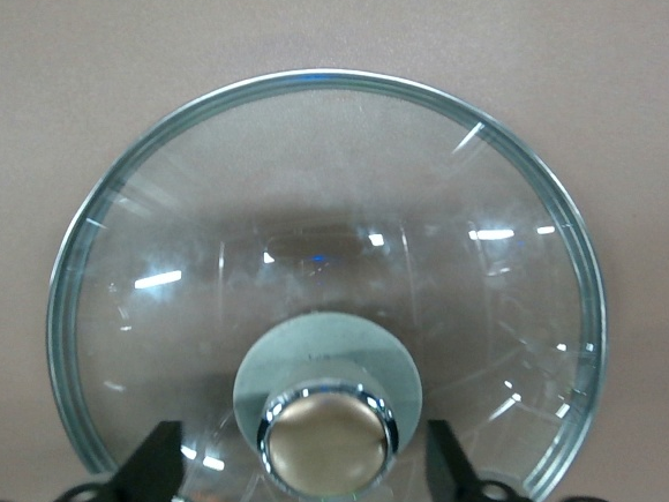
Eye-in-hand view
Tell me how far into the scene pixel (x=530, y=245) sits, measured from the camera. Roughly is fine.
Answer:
The camera sees pixel (x=530, y=245) at a depth of 7 in.
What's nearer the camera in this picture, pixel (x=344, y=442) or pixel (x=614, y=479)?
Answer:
Looking at pixel (x=344, y=442) and pixel (x=614, y=479), what sits nearer the lens is pixel (x=344, y=442).
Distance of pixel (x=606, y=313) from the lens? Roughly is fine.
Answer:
The distance between the lens and pixel (x=606, y=313) is 8 in.
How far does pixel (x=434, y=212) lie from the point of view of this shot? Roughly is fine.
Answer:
Seen from the camera, pixel (x=434, y=212) lies at a depth of 7 in.
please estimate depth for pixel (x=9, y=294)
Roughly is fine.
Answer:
The depth of pixel (x=9, y=294) is 8 in.
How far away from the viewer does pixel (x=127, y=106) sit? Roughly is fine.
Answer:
The camera depth at pixel (x=127, y=106) is 7 in.
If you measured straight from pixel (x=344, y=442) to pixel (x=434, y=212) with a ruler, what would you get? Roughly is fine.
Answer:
Straight-line distance, pixel (x=344, y=442) to pixel (x=434, y=212): 4 in.
